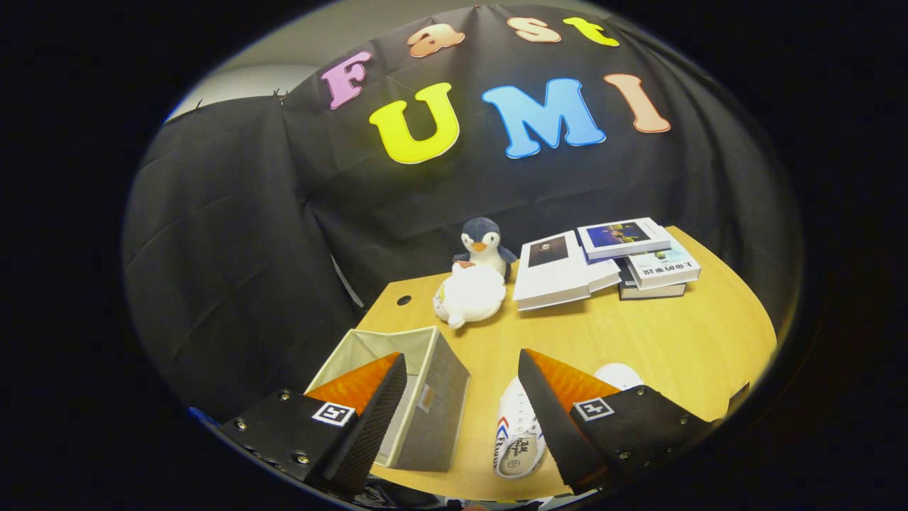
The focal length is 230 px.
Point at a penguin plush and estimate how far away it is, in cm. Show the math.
Pixel: (480, 236)
Endpoints: (461, 235), (516, 257)
Span in the image = √((516 - 461)² + (257 - 235)²) = 59 px
Real span ≈ 16.1 cm
Depth = focal length × real span / span in the image = 230 × 16.1 / 59 = 62.8 cm
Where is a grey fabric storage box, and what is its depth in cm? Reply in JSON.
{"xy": [423, 426], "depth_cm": 21.5}
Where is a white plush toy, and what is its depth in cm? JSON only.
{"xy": [468, 297], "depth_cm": 51.5}
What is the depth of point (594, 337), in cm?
37.7
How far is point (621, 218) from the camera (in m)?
0.664
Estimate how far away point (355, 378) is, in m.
0.102
